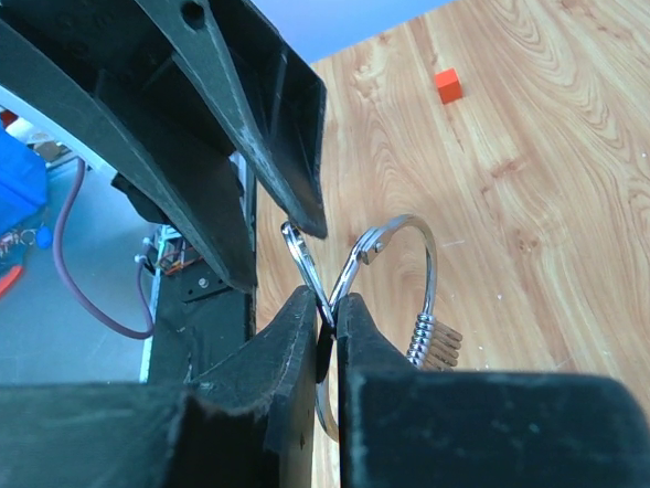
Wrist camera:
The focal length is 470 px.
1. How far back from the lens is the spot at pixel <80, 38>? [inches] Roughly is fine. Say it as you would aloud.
Seven inches
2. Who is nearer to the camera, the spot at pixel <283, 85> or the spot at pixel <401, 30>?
The spot at pixel <283, 85>
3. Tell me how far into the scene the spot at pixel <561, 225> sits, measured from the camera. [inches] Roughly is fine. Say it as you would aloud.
Sixteen inches
